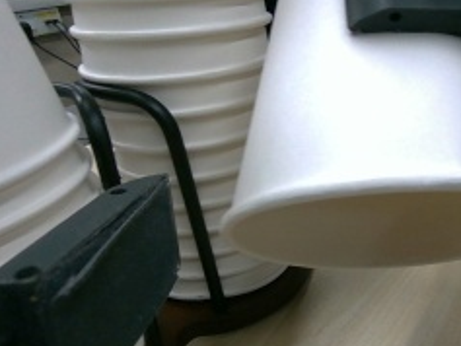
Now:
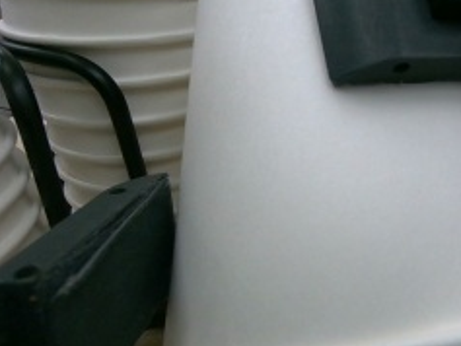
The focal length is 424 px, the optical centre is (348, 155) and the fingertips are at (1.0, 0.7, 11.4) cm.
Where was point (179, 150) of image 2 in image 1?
[235, 166]
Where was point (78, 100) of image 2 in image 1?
[142, 129]
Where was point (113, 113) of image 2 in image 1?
[169, 140]
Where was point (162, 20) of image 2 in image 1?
[210, 59]
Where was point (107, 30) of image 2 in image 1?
[167, 69]
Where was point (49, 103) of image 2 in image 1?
[118, 134]
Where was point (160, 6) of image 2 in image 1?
[209, 47]
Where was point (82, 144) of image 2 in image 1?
[144, 168]
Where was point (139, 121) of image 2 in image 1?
[191, 146]
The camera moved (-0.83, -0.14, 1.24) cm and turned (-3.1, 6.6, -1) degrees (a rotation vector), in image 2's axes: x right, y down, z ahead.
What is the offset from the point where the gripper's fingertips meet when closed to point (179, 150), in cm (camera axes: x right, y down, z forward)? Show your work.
Same point in image 1: (235, 166)
Lens distortion: small
Without the rotation = (235, 166) rotated by (3.1, -6.6, 1) degrees = (181, 141)
Disparity in y = 141 - 150 = -9 px, too small to triangulate
Estimated depth ≈ 16.8 cm
Right of the camera = (x - centre x) * depth / focal length = (179 - 348) * 16.8 / 424 = -6.7 cm
Down from the camera = (y - centre y) * depth / focal length = (150 - 155) * 16.8 / 424 = -0.2 cm
Offset = (right, down, depth) - fingertips = (-6.7, -0.2, 16.8) - (1.0, 0.7, 11.4) = (-7.7, -0.9, 5.4) cm
Between the fingers? no
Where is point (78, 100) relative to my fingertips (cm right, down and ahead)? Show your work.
Same point in image 1: (142, 129)
Lens distortion: small
Without the rotation = (142, 129) rotated by (3.1, -6.6, 1) degrees = (77, 99)
Disparity in x = 77 - 78 = -1 px, too small to triangulate
Estimated depth ≈ 14.7 cm
Right of the camera = (x - centre x) * depth / focal length = (78 - 348) * 14.7 / 424 = -9.4 cm
Down from the camera = (y - centre y) * depth / focal length = (100 - 155) * 14.7 / 424 = -1.9 cm
Offset = (right, down, depth) - fingertips = (-9.4, -1.9, 14.7) - (1.0, 0.7, 11.4) = (-10.4, -2.6, 3.3) cm
Between the fingers? no
